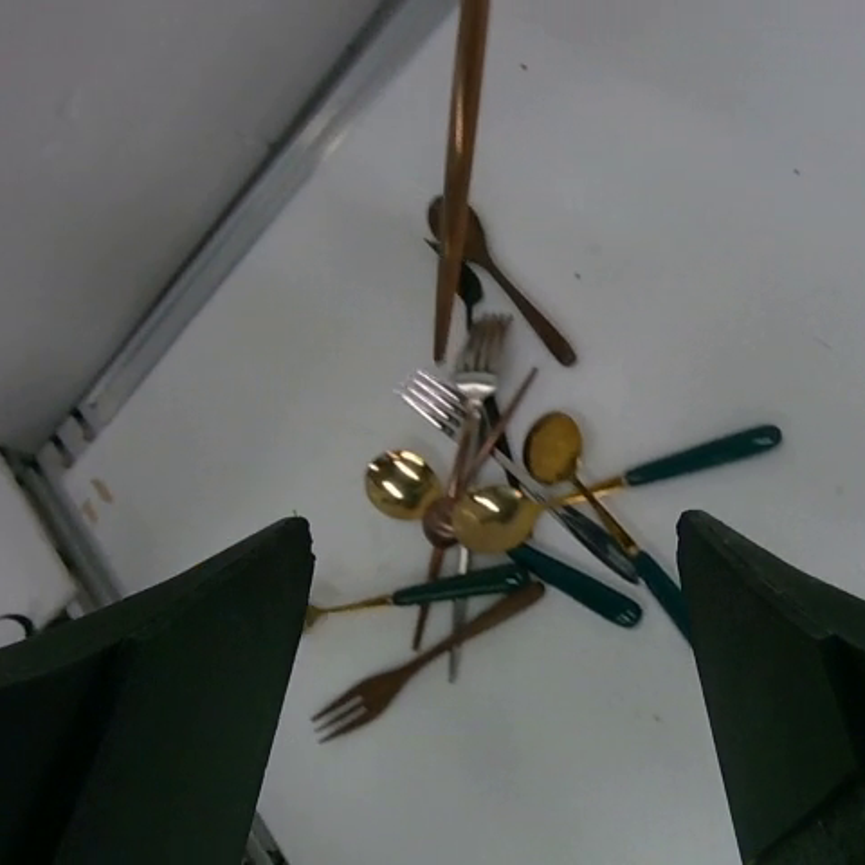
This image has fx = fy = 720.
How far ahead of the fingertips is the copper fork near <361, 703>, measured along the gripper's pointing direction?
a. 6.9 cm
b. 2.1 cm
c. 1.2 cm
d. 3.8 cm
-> a.
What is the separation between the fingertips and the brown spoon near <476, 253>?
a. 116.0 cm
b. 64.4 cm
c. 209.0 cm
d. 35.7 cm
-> d.
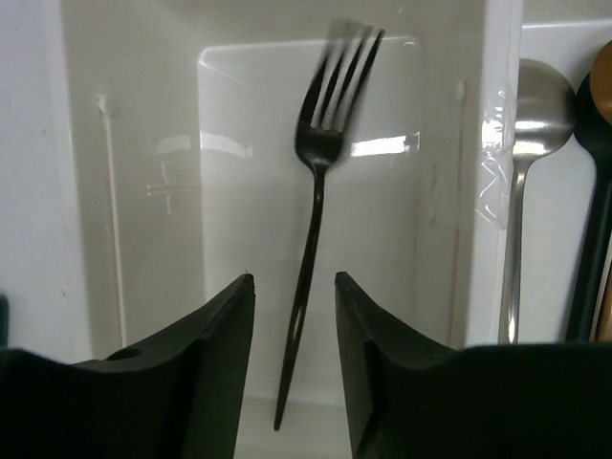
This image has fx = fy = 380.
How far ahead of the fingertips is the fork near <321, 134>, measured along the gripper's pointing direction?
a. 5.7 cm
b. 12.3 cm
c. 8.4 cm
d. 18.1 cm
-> c.
